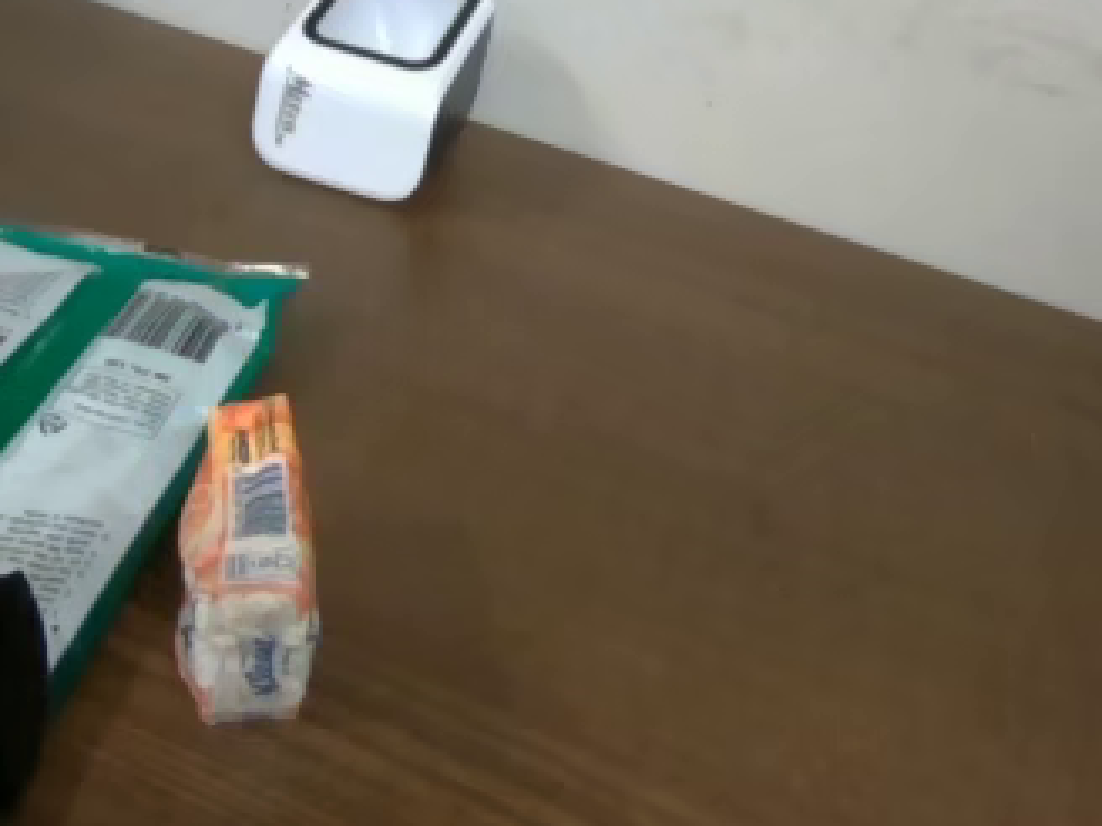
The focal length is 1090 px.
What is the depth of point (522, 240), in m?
0.545
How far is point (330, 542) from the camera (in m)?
0.342
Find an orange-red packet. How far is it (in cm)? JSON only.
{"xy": [246, 626], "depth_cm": 25.8}
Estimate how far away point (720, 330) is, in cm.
50.9
